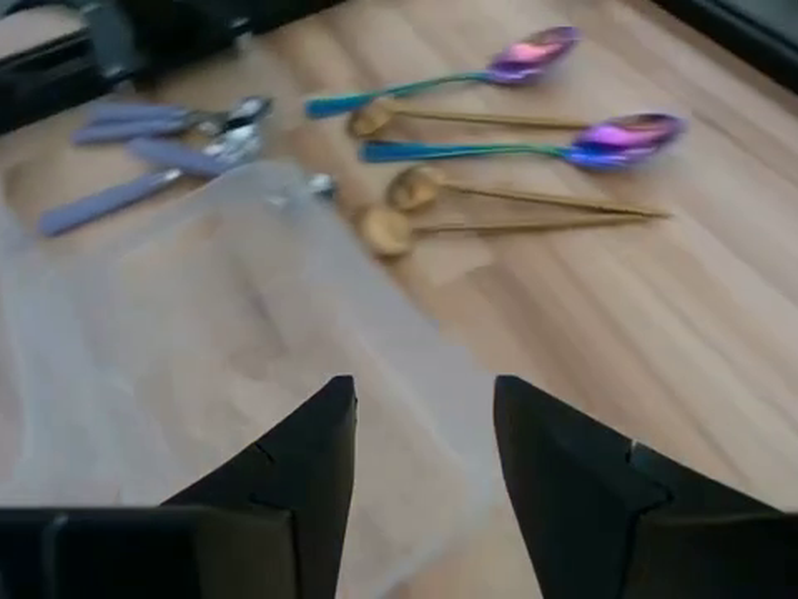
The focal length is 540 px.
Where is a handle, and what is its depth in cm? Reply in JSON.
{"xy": [98, 205], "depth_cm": 39.0}
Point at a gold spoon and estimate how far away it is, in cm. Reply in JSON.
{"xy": [376, 115], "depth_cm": 41.1}
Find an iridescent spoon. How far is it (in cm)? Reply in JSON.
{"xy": [521, 65], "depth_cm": 40.6}
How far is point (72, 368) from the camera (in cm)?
32.2
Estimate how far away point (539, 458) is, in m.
0.084
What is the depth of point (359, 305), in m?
0.328
